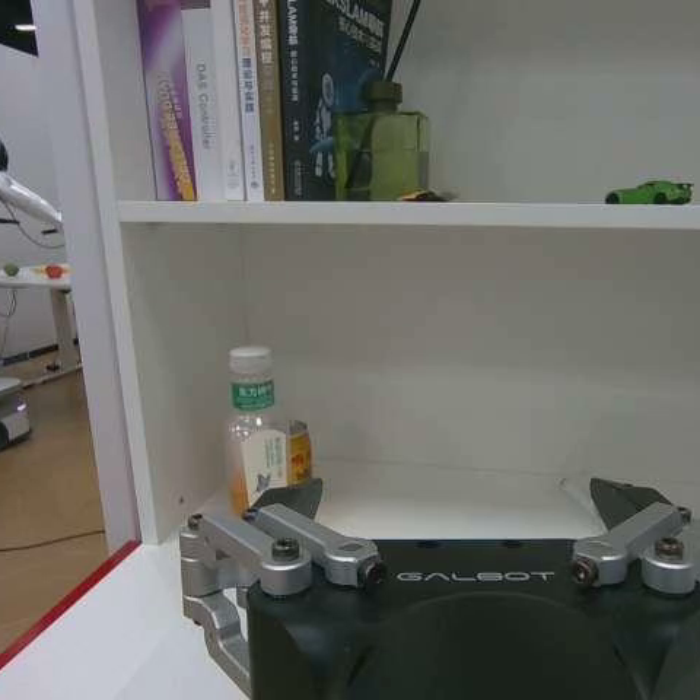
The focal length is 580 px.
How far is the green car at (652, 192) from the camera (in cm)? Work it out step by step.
True size ~ 7.6 cm
Edge pixels: (610, 191), (692, 193)
Size in pixels = sqrt((692 - 610)**2 + (193 - 191)**2) = 82 px
Distance = focal length * true size / size in pixels = 580 * 7.6 / 82 = 53.8 cm
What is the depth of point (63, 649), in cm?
45.0
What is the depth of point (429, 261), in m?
0.717
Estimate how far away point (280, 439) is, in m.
0.575
